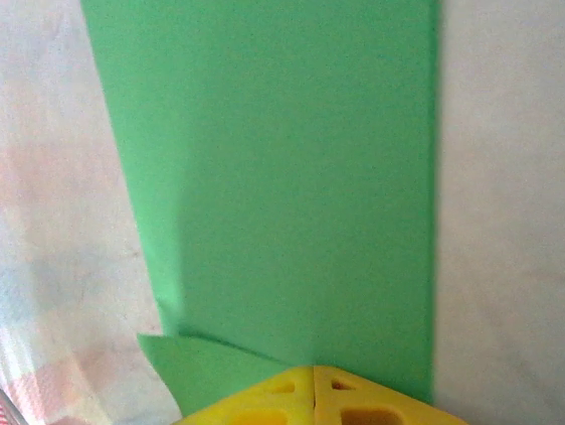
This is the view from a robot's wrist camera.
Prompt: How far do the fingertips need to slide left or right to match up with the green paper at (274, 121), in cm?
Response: 0.9 cm left

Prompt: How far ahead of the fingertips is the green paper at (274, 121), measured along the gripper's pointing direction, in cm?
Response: About 1.6 cm

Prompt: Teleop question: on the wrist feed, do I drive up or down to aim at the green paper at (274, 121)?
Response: Up

